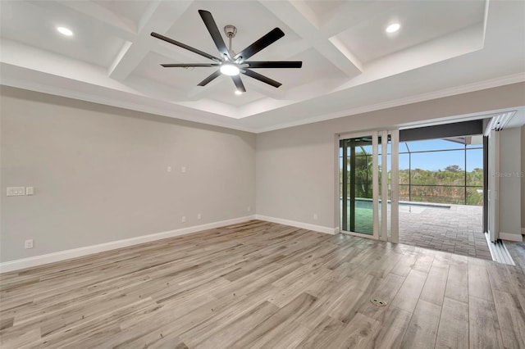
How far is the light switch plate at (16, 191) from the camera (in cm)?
311.5
